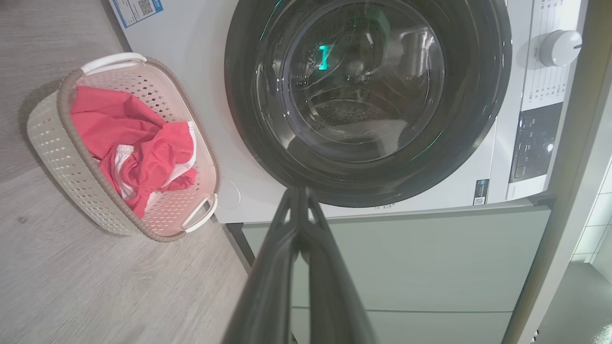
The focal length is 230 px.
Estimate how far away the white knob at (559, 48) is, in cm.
36.1
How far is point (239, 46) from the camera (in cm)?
42.2
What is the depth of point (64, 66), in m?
0.400
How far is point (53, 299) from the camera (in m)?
0.347
